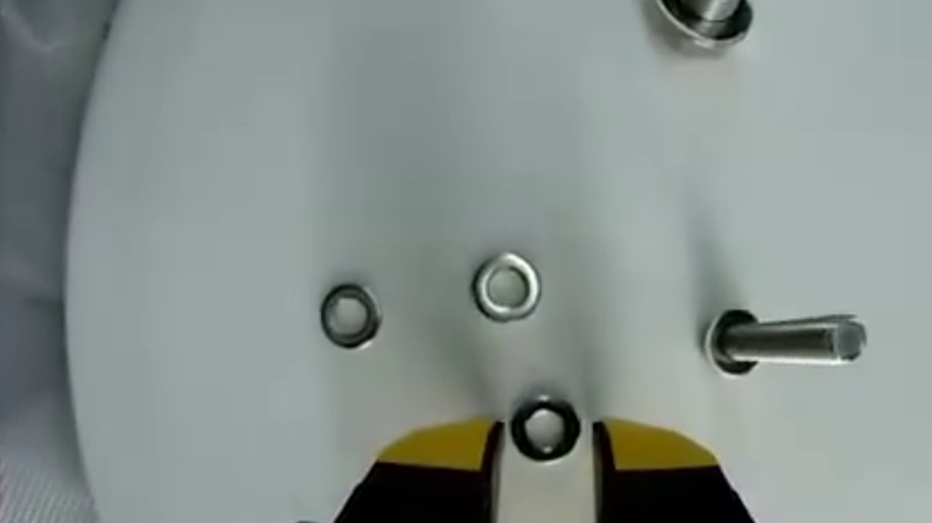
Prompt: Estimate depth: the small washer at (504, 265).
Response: 13.2 cm

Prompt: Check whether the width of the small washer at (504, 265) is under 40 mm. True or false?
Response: true

